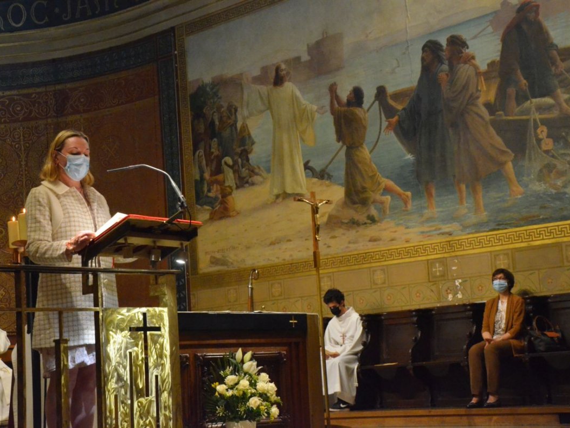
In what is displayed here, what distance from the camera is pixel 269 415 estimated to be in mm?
5146

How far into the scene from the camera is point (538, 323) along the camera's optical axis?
797 cm

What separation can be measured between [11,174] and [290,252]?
4.45 metres

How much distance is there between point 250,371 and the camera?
5104 millimetres

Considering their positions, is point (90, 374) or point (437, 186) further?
point (437, 186)

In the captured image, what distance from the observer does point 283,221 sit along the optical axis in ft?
34.0

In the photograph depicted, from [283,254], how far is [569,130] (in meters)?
3.73

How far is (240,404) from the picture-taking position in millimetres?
4952

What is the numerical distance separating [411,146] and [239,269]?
280cm

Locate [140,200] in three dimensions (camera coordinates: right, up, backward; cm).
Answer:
(-196, 18, -1161)

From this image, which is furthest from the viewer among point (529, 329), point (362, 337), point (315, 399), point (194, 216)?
point (194, 216)

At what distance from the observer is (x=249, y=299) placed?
700 cm

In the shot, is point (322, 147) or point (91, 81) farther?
point (91, 81)

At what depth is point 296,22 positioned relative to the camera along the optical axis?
1059 cm

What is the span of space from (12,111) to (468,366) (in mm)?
7607

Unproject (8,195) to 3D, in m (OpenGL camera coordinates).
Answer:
(-3.87, 0.26, -12.03)

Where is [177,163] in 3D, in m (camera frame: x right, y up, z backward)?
(-1.44, 0.68, -11.44)

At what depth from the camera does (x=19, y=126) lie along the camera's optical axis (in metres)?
12.2

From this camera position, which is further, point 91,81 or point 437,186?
point 91,81

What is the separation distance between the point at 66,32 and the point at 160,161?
248cm

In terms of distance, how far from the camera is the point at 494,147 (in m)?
8.73

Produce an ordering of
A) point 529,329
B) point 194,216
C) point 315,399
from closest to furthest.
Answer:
1. point 315,399
2. point 529,329
3. point 194,216

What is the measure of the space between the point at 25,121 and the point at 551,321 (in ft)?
25.9
